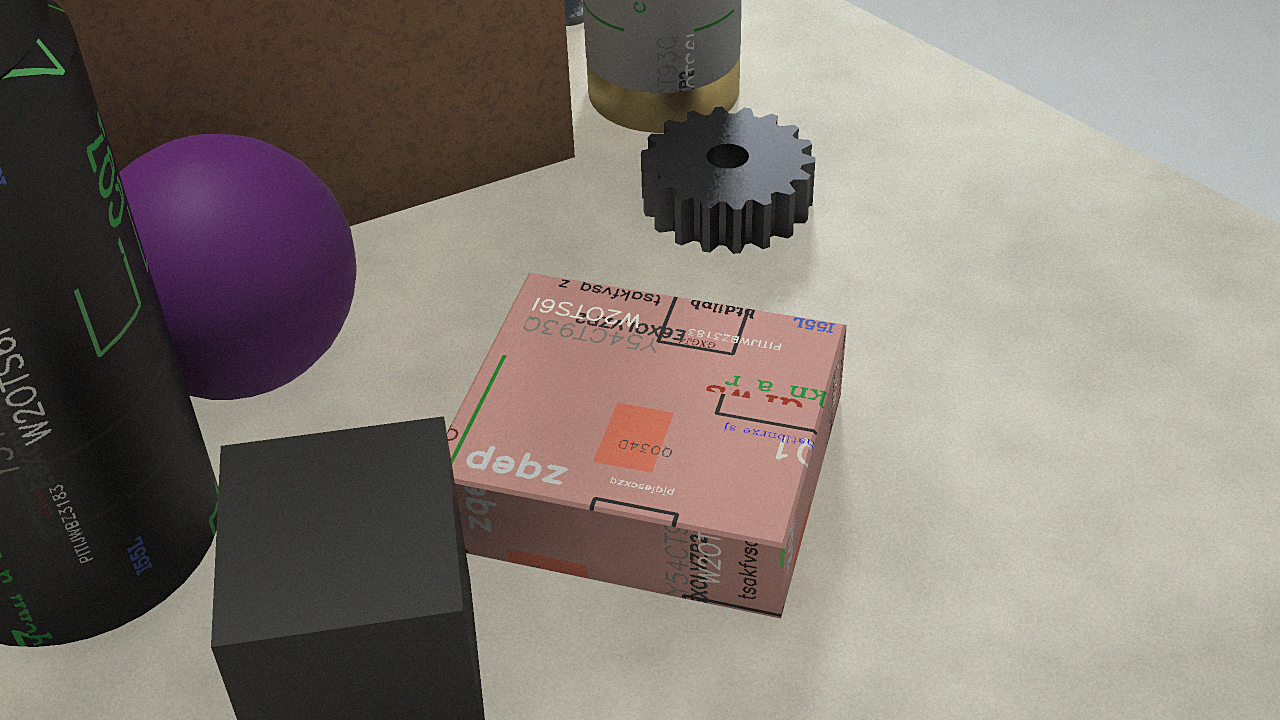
(1) What's the camera depth reading for the surface at [836, 165]? In inches, please. Answer in a sentence.
Solution: The distance from the camera to the surface at [836, 165] is 18.8 inches.
(2) Figure out whether the surface at [135, 550] or the gear at pixel [727, 179] is nearer the camera. Answer in a sentence.
Solution: Out of the gear at pixel [727, 179] and the surface at [135, 550], closest to the camera is the surface at [135, 550].
(3) Which object lies further away from the lens, the surface at [793, 550] or the block at pixel [344, 578]? Answer in a sentence.
Solution: As for the surface at [793, 550] and the block at pixel [344, 578], the farther away is the surface at [793, 550].
(4) Is the surface at [465, 618] farther from the camera than the ball at pixel [241, 260]? Reply YES or NO.
Solution: NO.
(5) distance from camera to the box at pixel [648, 441]? In inches, please. Answer in a sentence.
Solution: From the lens, the box at pixel [648, 441] is about 14.1 inches away.
